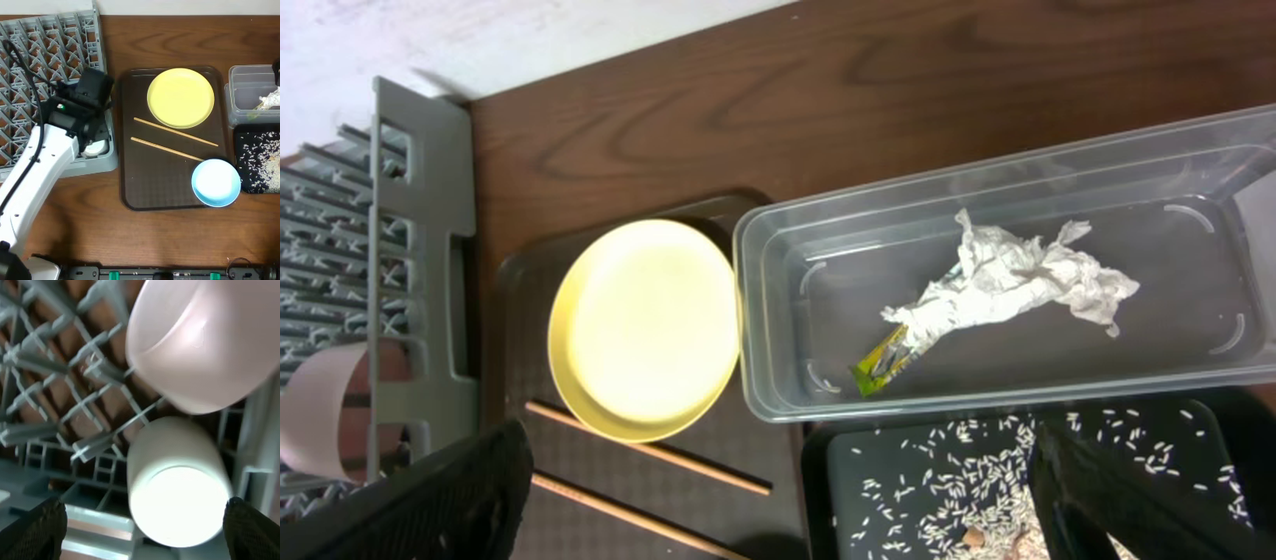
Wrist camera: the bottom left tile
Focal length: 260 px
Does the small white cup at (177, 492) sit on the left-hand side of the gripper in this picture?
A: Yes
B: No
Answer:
B
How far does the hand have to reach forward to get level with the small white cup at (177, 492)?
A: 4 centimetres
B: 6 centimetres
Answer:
A
